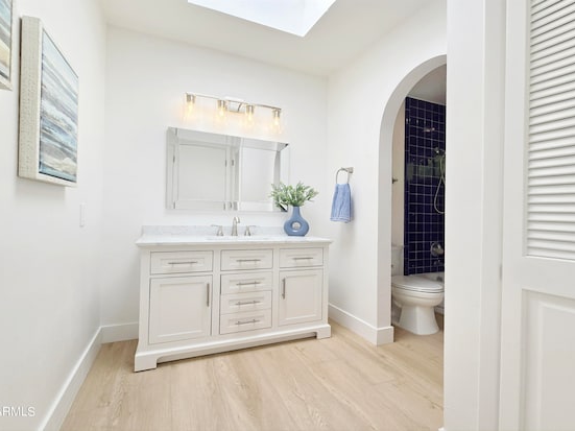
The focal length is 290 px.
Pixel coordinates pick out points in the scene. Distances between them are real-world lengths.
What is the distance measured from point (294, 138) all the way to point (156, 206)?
1467 millimetres

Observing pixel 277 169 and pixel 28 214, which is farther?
pixel 277 169

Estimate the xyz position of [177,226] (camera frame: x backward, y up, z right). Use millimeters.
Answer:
(-2521, -99, -938)

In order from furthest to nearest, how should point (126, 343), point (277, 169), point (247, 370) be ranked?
point (277, 169) → point (126, 343) → point (247, 370)

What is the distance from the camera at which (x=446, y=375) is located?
1240 mm

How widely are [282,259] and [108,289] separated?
1411 mm

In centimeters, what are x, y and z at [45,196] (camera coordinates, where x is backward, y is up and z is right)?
(-125, 8, -101)

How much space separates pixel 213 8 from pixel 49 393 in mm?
2466

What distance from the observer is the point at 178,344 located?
2.03 meters

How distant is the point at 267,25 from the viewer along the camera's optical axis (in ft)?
7.43

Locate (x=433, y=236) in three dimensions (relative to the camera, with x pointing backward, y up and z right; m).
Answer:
(-3.32, -0.24, 1.70)

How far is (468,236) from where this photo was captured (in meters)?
1.16

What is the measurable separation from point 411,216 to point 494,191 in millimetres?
2232

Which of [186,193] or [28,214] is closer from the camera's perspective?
[28,214]

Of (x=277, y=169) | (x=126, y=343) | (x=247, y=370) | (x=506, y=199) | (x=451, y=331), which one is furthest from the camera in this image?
(x=277, y=169)

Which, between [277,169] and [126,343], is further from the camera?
[277,169]

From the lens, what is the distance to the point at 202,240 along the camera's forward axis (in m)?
2.16

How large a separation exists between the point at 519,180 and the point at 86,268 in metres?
2.31

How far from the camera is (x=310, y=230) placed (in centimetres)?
306

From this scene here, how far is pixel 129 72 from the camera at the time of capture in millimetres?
2419

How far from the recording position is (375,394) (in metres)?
1.66

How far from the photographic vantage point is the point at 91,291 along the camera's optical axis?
204 cm

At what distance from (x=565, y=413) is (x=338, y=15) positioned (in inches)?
98.2
